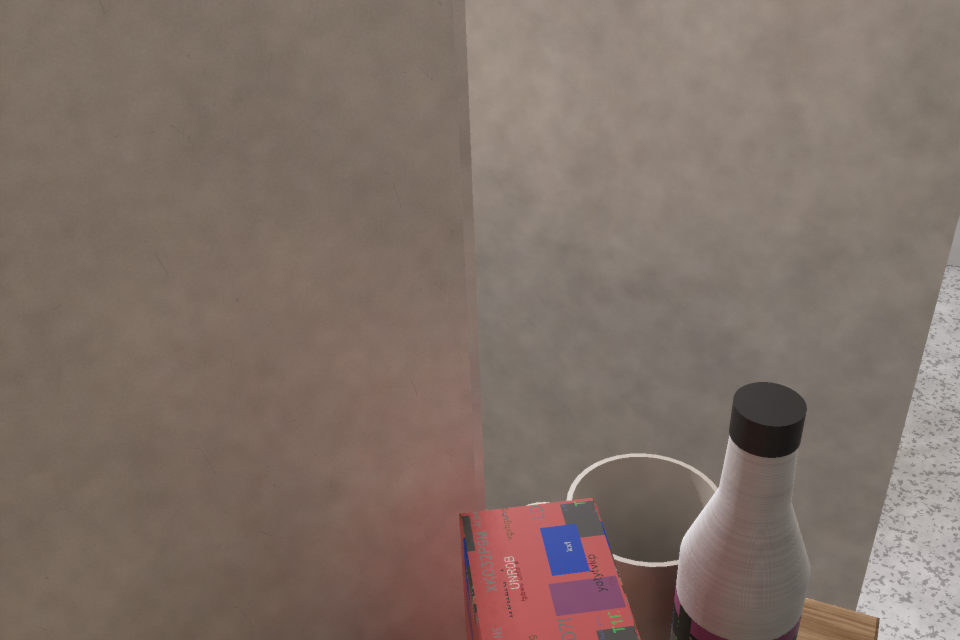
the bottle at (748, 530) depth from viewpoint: 436 mm
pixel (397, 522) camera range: 464 mm
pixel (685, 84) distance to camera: 785 mm
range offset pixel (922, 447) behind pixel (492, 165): 1004 mm
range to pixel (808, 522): 966 mm
